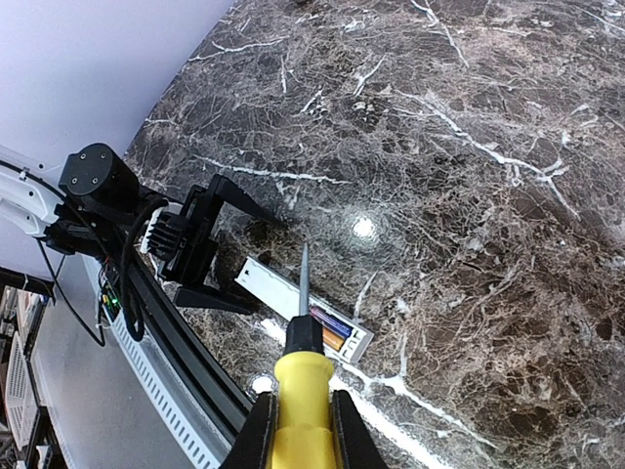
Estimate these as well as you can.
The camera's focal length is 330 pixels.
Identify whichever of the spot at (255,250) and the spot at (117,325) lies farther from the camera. spot at (117,325)
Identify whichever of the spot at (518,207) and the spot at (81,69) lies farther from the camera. spot at (81,69)
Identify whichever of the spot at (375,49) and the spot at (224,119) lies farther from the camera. spot at (224,119)
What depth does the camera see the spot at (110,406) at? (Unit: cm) 42.7
